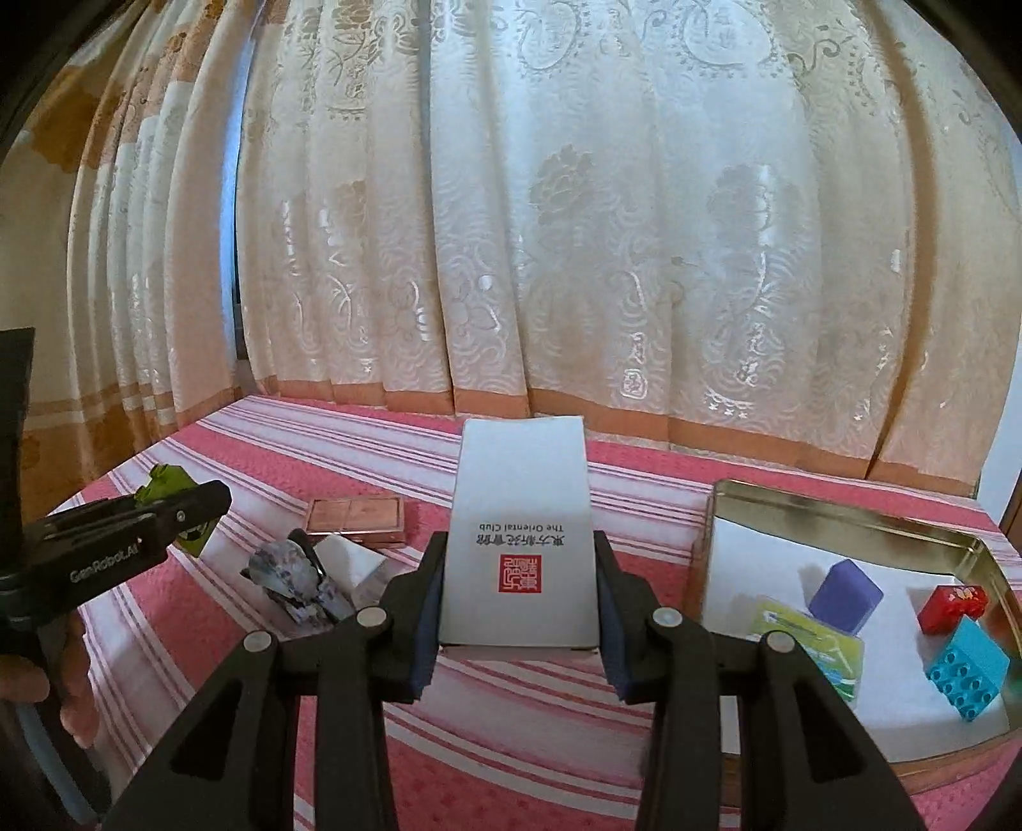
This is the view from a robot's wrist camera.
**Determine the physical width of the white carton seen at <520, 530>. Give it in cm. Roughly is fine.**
4

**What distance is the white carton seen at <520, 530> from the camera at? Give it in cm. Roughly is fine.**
10

